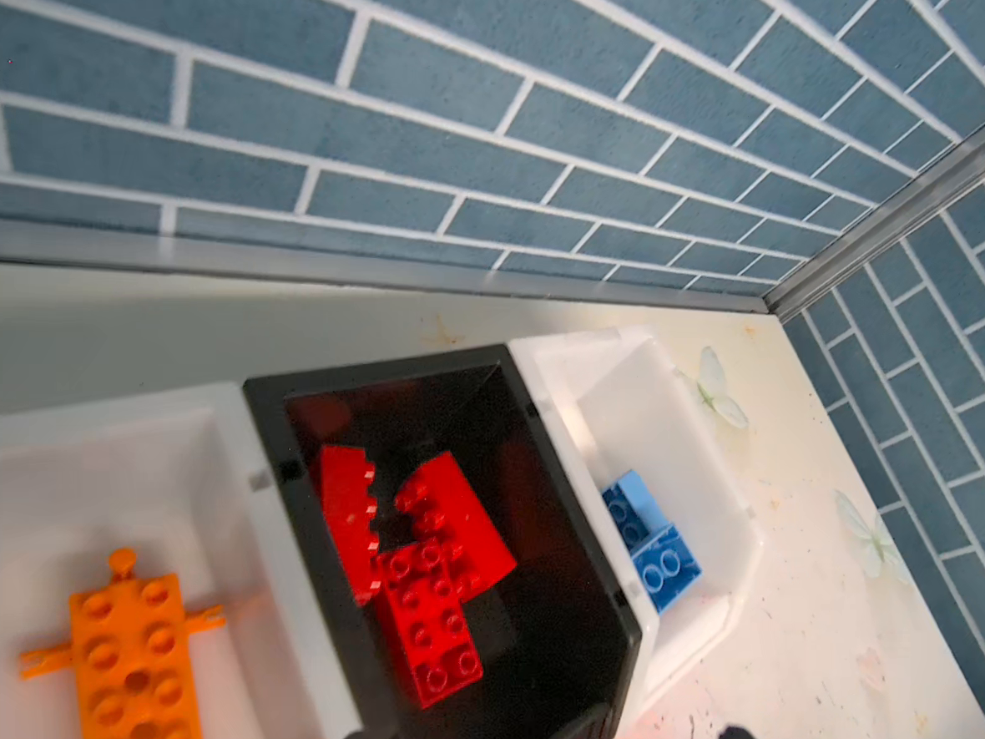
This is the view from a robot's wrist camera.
Teleop check — nudging the hand 20 cm forward, would it still be short of the white bin at (639, 423)?
=> yes
For this image, determine the depth of the black bin at (569, 568).
=> 25.7 cm
How far should you strafe to line up with the black bin at (569, 568)?
=> 1.1 cm right
In which direction and by how much should the end effector translate sideways to align with the white bin at (639, 423)?
=> 6.1 cm right
